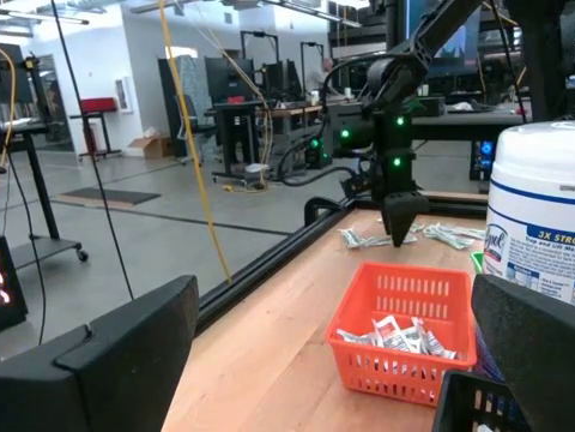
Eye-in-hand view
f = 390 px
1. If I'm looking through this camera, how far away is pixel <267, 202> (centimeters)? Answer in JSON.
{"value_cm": 335}
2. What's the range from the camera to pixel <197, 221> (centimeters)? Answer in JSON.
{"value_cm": 301}
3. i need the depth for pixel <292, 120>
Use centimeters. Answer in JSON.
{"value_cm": 433}
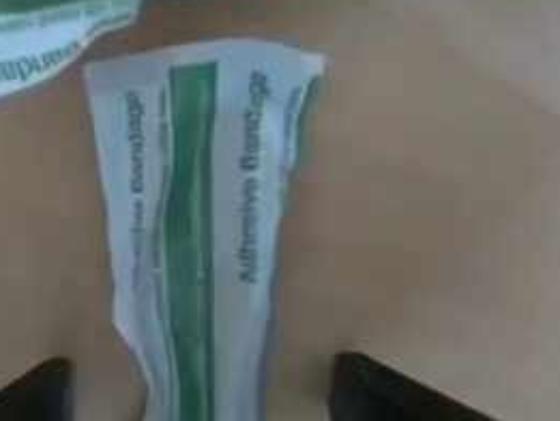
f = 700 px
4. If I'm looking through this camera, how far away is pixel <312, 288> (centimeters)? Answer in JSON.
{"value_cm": 10}
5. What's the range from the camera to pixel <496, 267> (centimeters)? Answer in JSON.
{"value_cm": 11}
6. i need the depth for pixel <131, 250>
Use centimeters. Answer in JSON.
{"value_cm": 10}
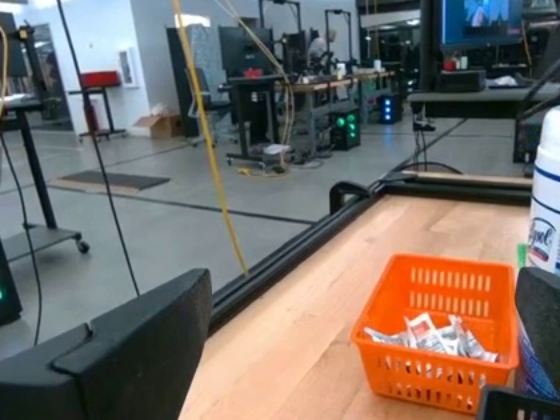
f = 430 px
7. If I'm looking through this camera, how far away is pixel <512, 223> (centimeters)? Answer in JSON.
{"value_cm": 59}
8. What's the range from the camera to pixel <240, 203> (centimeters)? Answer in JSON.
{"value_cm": 286}
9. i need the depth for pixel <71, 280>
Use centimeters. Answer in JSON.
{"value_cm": 212}
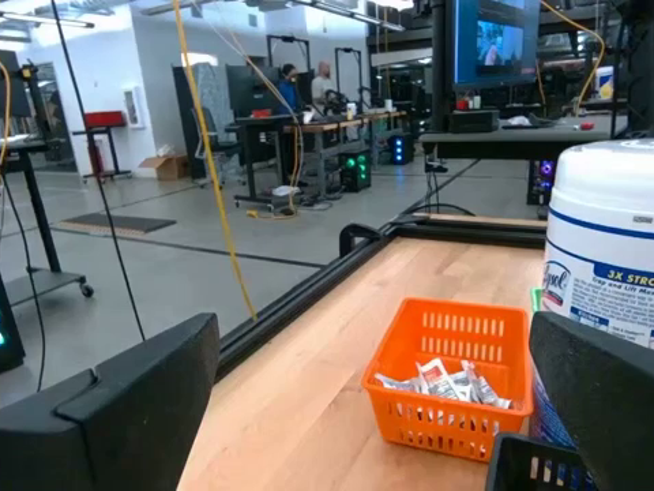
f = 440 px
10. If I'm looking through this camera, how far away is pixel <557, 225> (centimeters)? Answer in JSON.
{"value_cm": 21}
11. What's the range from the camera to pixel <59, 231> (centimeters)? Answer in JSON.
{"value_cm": 364}
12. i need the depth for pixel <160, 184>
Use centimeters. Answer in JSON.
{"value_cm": 480}
